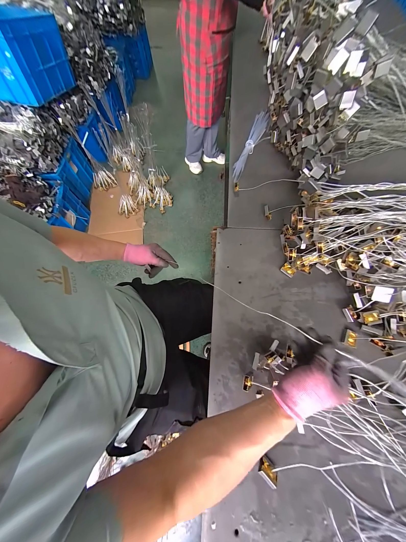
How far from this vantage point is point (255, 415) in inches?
10.78

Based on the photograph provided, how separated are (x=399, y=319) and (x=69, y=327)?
26.38 inches

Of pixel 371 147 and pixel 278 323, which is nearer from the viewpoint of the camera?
pixel 278 323

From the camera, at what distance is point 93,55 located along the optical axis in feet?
4.360

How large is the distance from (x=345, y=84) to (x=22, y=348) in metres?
0.812

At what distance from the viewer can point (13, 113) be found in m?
1.111

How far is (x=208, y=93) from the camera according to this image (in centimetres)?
107.4

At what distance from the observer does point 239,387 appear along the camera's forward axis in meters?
0.413

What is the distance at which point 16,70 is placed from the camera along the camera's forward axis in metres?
0.979

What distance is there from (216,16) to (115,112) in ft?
3.863

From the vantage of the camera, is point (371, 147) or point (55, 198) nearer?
point (371, 147)

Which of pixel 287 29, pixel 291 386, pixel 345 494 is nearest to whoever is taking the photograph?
pixel 291 386

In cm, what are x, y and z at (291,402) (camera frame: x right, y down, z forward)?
(12.9, 19.2, 26.0)

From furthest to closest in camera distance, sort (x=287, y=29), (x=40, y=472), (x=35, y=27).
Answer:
1. (x=35, y=27)
2. (x=287, y=29)
3. (x=40, y=472)

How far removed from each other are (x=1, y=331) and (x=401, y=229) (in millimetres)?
664

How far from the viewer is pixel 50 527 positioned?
0.469 ft

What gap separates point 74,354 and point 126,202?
4.880ft

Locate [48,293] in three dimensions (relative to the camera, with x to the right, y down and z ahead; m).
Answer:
(-0.173, 0.025, 0.198)

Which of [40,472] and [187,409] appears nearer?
[40,472]

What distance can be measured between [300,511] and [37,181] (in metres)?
1.858

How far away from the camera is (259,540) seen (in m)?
0.339

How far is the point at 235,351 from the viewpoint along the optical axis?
448mm

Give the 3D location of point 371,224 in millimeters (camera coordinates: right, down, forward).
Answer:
(394, -110, 415)
